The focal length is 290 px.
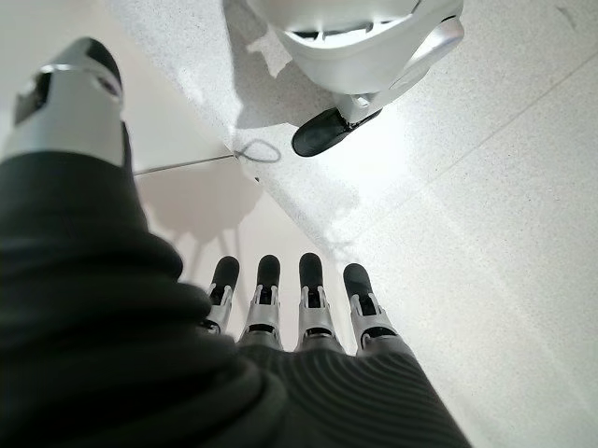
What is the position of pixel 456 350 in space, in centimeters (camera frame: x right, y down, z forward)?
(38.4, 31.1, 65.1)

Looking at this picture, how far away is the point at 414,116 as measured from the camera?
548mm

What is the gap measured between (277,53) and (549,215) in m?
0.603

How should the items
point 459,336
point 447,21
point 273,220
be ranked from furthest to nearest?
point 459,336 > point 273,220 > point 447,21

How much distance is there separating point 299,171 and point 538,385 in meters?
0.715

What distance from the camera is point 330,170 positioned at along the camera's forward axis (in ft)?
1.880

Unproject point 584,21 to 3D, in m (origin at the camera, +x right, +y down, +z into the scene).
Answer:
(0.521, -0.318, 0.508)

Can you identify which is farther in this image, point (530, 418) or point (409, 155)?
point (530, 418)

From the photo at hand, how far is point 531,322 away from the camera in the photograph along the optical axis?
63.3 centimetres

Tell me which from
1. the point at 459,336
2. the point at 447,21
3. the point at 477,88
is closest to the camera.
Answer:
the point at 447,21

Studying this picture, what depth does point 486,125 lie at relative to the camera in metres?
0.548

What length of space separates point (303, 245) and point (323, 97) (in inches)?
10.78

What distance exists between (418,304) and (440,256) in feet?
0.377

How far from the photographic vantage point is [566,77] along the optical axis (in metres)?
0.527

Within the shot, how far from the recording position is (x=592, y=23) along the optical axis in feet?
1.667

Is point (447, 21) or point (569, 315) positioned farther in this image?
point (569, 315)

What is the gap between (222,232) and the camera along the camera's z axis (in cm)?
27.0

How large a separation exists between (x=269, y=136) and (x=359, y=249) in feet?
0.964

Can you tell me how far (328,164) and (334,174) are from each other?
0.071 feet

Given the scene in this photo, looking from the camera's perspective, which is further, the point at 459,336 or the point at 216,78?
the point at 459,336

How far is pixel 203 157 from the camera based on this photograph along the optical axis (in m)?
0.369

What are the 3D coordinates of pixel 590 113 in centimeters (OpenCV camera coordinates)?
(56.0, -16.8, 53.9)

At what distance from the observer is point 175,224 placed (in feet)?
0.697
